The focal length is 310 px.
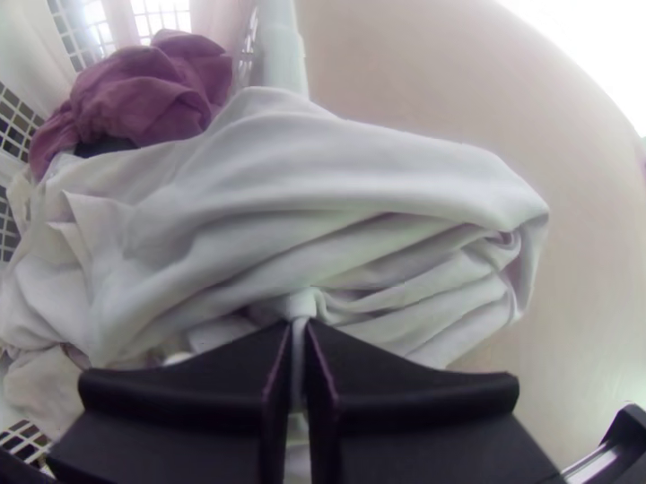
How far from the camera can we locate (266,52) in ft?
0.47

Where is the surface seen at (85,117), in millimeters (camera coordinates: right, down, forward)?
(-259, -141, 248)

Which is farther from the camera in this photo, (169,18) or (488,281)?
(169,18)

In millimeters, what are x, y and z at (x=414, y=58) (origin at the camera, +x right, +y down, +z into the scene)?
(72, -138, 198)

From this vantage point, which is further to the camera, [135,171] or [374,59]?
[135,171]

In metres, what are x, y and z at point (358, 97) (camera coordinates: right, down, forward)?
(0.022, -0.087, 0.171)

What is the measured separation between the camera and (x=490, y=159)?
14.3 centimetres

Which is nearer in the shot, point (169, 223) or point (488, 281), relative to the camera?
point (169, 223)

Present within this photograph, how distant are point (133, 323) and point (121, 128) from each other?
0.844 ft

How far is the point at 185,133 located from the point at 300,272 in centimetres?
25.4

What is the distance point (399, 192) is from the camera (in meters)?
0.11

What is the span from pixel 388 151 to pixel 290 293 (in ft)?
0.23

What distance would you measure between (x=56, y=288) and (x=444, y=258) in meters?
0.31

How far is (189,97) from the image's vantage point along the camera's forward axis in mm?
274

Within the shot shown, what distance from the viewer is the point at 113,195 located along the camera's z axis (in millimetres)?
238

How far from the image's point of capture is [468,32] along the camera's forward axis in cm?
24.2

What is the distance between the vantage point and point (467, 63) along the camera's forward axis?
0.726 feet

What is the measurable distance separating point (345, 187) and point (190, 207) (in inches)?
2.32

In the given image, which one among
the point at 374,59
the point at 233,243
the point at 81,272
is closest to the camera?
the point at 233,243

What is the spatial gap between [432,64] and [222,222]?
205mm

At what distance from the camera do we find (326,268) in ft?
0.35

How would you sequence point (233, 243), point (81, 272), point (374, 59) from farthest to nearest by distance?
point (81, 272) > point (374, 59) > point (233, 243)

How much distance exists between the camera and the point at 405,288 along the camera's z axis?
0.401 ft
